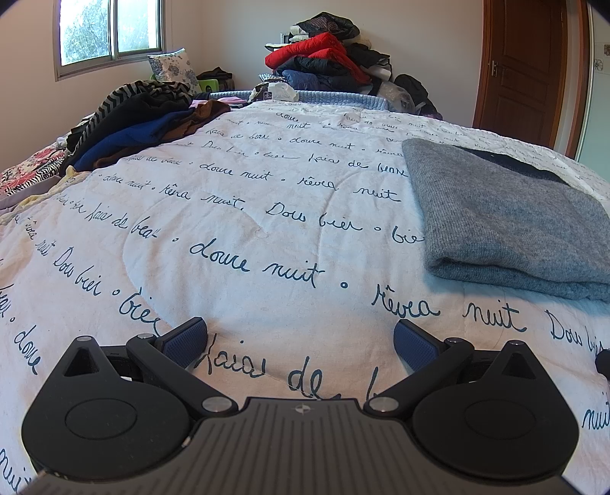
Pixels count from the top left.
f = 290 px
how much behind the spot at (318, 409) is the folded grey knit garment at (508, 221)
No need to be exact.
11 centimetres.
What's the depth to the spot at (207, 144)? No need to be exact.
39 centimetres.
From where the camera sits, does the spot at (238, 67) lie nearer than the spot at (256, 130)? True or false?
False.
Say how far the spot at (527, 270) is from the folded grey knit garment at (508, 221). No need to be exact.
4 centimetres.
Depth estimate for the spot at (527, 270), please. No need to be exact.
14 centimetres.
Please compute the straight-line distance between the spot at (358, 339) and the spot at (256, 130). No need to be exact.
41 centimetres.
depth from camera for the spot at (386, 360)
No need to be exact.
12 centimetres.
